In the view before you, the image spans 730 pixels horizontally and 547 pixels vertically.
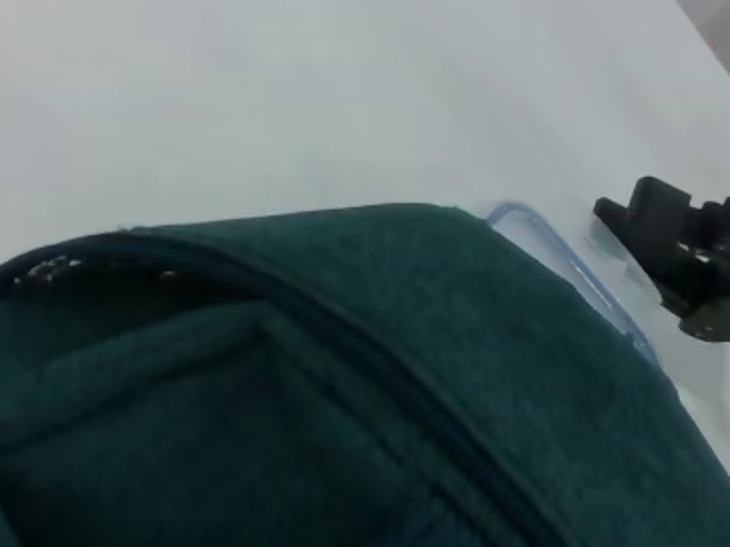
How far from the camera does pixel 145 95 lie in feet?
1.447

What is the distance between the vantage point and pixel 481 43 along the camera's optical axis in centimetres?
64.2

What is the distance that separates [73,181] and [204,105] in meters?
0.083

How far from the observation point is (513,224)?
0.569m

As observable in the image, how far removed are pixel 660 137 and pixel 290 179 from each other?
1.067 feet

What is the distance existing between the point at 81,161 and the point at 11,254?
0.053m

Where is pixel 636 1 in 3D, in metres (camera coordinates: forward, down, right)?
(0.815, -0.172, 0.170)

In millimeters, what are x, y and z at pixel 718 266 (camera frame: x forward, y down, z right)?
(587, -2, 162)

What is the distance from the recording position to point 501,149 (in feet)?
1.964

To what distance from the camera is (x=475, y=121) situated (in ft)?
1.950

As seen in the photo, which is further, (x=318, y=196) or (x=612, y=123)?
(x=612, y=123)

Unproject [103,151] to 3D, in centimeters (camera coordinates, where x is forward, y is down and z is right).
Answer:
(41.0, -4.1, -8.8)

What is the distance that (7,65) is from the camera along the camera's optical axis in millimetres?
401

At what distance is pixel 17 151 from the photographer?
384 millimetres

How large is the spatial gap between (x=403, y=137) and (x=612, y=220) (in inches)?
5.41

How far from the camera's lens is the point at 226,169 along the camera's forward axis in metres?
0.450

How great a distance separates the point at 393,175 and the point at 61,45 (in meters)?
0.158

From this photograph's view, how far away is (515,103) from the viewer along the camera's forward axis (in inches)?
24.93

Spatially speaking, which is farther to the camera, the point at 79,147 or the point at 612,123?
the point at 612,123

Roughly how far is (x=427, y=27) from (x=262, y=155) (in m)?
0.175
